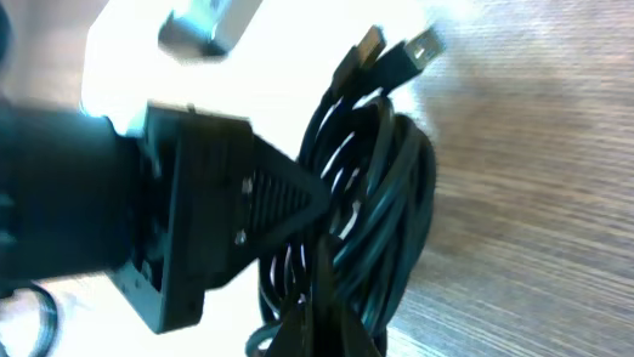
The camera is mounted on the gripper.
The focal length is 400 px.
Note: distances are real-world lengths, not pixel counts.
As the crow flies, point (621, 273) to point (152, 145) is 180 millimeters.
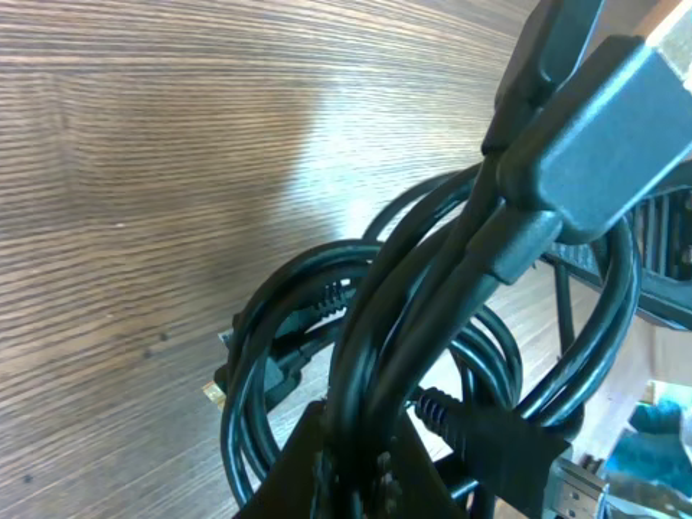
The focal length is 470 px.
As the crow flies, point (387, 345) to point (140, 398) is 129 millimeters.
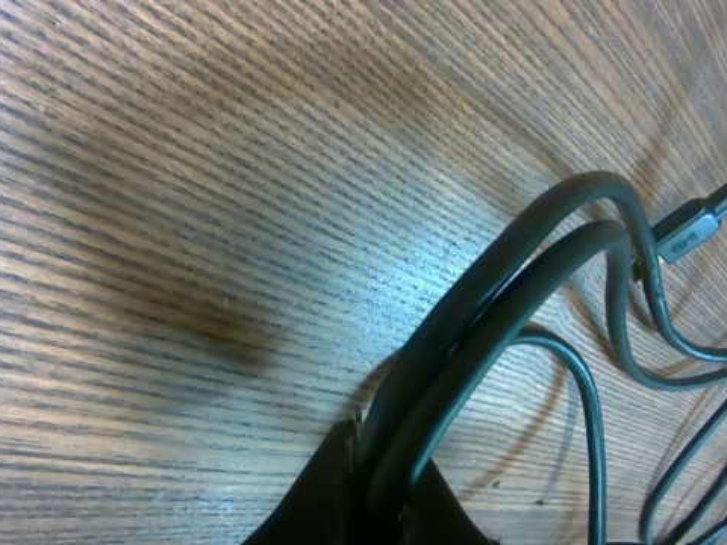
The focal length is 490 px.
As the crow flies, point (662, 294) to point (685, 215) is 29 millimeters.
